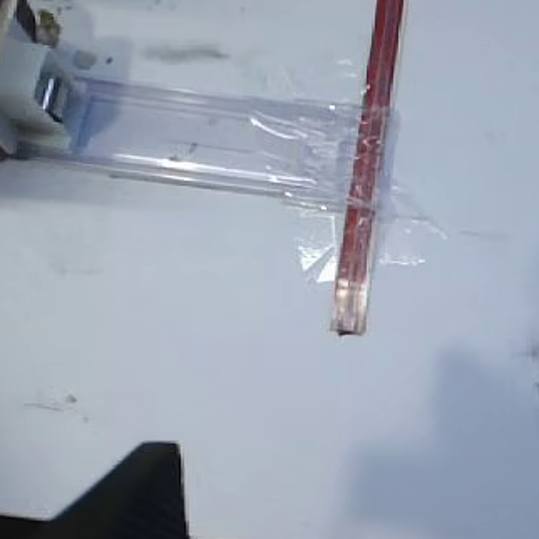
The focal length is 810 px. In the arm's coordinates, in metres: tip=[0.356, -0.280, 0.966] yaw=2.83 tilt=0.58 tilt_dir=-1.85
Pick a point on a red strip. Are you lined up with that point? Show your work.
Red strip: at (359, 238)
Going straight down, the gripper lands at: (381, 470)
Gap right in the picture ≈ -0.009 m
Gap up in the picture ≈ 0.083 m
Picture right, in the arm's axes = (cos(yaw), sin(yaw)) = (cos(2.83), sin(2.83)) = (-0.952, 0.307)
Picture up, in the arm's axes = (-sin(yaw), cos(yaw)) = (-0.307, -0.952)
Move = gap right · picture right + gap up · picture up = -0.009 · (-0.952, 0.307) + 0.083 · (-0.307, -0.952) = (-0.017, -0.082) m
Goal = tip + move = (0.356, -0.280) + (-0.017, -0.082) = (0.339, -0.362) m
Distance to move = √((-0.017)² + (-0.082)²) = 0.084 m
Lined up (within 0.02 m)? 0.084 ≥ 0.02, so no
